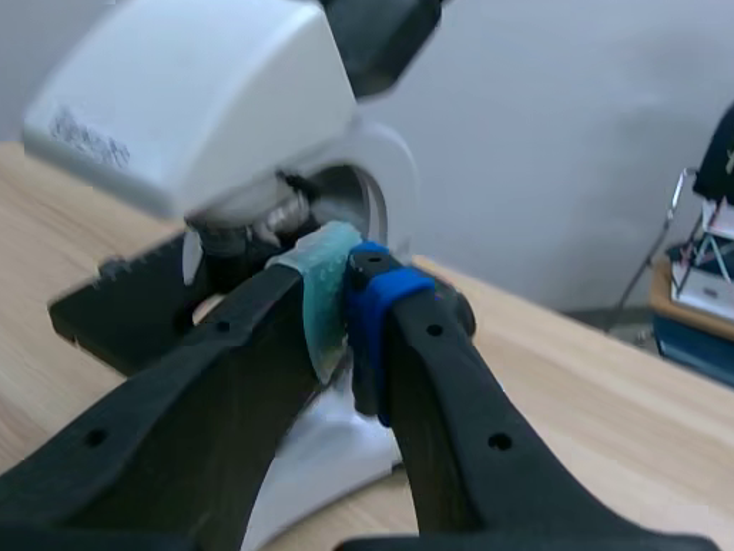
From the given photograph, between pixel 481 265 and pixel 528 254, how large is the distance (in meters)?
0.131

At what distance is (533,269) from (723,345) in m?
0.567

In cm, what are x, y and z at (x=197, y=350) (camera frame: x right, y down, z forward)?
(-2.5, 1.1, 8.4)

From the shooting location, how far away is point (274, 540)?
38.9 centimetres

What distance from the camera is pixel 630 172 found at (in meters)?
1.349

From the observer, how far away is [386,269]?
11.0 cm

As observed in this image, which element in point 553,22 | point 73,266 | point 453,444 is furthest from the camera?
point 553,22

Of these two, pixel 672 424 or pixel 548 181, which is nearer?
pixel 672 424

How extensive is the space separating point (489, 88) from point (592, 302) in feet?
2.520

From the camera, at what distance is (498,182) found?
52.97 inches

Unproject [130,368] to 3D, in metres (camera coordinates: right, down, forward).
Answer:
(-0.109, 0.042, 0.264)

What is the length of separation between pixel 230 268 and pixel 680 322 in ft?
3.411

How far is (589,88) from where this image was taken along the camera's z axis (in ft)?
3.953

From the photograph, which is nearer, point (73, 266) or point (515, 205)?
point (73, 266)

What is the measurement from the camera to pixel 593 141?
129.0cm

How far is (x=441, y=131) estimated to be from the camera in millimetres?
1246

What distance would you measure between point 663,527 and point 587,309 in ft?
4.297

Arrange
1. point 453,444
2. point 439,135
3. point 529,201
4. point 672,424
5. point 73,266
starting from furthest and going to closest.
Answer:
point 529,201, point 439,135, point 73,266, point 672,424, point 453,444

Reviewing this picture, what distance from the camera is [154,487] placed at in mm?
68

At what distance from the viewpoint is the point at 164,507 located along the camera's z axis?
71 millimetres

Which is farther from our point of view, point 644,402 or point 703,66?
point 703,66

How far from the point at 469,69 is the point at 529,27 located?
14.6 cm

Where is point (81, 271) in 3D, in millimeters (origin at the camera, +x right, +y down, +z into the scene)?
(-302, -5, 606)
